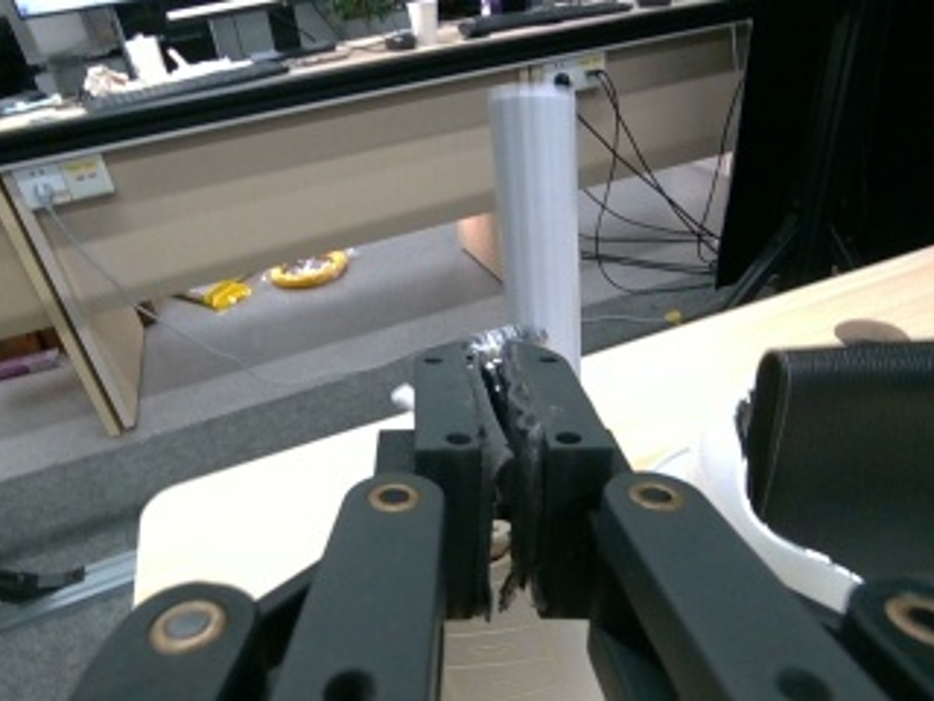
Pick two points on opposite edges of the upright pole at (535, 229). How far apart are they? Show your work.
Actual span ~ 1.9 cm
Opposite edges: (501, 232), (577, 226)
Apparent span = sqrt((577 - 501)**2 + (232 - 226)**2) = 76 px
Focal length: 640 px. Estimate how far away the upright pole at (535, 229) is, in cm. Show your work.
Distance from the camera = focal length * actual span / apparent span = 640 * 1.9 / 76 = 16.0 cm
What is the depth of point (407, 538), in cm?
6.5
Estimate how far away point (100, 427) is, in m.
1.481
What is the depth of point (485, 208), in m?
1.507
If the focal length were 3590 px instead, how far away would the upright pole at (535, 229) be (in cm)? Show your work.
Distance from the camera = focal length * actual span / apparent span = 3590 * 1.9 / 76 = 89.8 cm
